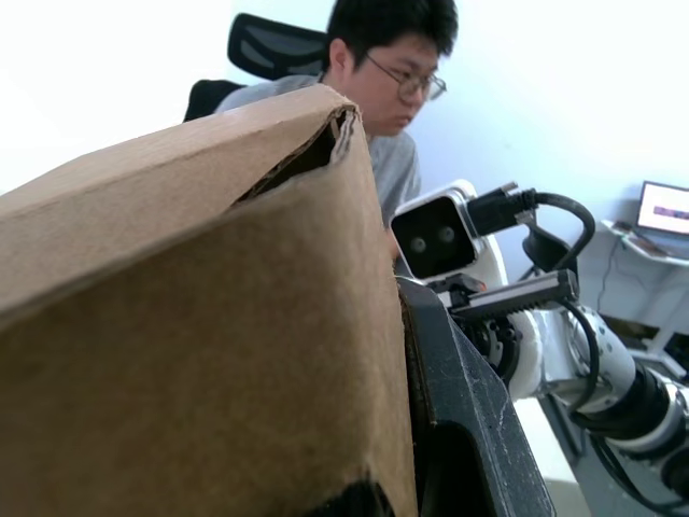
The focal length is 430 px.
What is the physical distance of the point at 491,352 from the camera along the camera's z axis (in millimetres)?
212

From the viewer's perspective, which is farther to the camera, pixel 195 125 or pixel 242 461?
pixel 195 125

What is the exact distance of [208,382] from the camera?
5.2 cm

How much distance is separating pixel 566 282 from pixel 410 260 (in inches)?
3.20

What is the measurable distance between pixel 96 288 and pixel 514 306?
17.6 cm

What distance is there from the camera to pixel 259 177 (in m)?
0.07

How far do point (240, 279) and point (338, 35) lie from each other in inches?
32.49

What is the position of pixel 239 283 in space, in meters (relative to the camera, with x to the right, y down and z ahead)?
(-0.013, 0.003, 0.052)

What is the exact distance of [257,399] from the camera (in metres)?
0.05

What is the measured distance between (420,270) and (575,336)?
12.4 cm

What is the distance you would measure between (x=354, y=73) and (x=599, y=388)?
677 millimetres

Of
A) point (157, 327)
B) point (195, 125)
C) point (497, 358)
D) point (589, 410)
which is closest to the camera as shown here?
point (157, 327)

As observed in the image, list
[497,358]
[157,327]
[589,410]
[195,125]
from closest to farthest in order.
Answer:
[157,327] < [195,125] < [497,358] < [589,410]

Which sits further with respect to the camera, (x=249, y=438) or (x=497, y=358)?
(x=497, y=358)

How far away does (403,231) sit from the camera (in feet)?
0.78

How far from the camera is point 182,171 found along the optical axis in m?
0.07

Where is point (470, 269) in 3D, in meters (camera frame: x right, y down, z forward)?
(0.065, 0.006, 0.222)

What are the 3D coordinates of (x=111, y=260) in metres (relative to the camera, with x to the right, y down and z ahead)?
(-0.031, 0.000, 0.055)

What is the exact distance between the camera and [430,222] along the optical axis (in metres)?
0.23

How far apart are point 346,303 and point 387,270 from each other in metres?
0.01

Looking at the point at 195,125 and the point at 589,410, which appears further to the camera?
the point at 589,410

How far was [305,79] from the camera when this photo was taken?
2.894 feet

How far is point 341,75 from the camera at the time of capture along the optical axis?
2.611 ft
